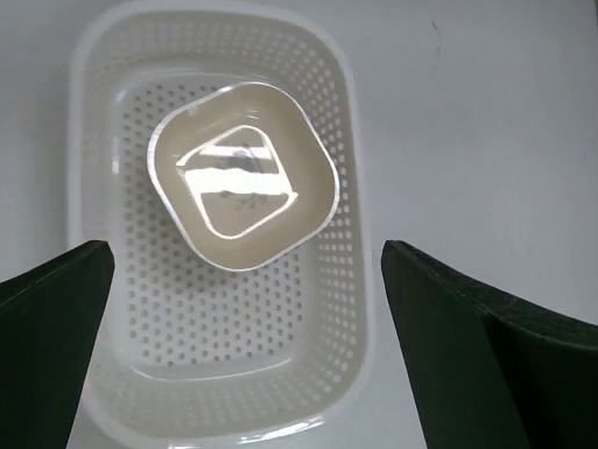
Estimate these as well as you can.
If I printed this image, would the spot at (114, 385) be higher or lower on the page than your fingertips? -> lower
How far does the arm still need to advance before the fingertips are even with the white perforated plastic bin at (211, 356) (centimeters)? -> 7.3 centimeters
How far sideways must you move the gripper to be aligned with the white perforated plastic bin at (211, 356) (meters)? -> left 0.042 meters
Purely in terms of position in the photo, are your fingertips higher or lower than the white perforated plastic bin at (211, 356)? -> higher
